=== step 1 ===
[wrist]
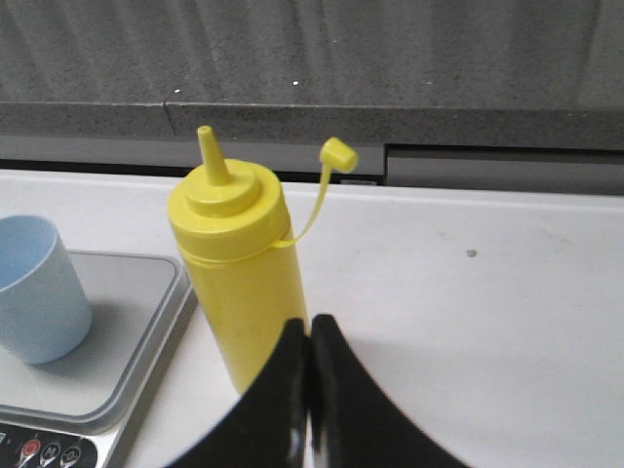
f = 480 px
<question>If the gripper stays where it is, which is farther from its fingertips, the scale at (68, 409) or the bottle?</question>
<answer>scale</answer>
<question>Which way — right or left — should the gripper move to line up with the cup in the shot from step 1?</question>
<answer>left</answer>
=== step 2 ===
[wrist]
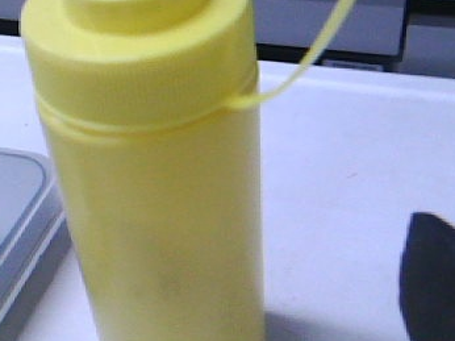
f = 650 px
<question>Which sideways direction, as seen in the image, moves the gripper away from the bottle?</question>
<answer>right</answer>
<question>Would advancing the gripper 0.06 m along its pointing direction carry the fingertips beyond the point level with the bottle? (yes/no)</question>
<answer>yes</answer>
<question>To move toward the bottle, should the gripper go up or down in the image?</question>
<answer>up</answer>
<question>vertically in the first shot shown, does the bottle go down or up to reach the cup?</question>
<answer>down</answer>
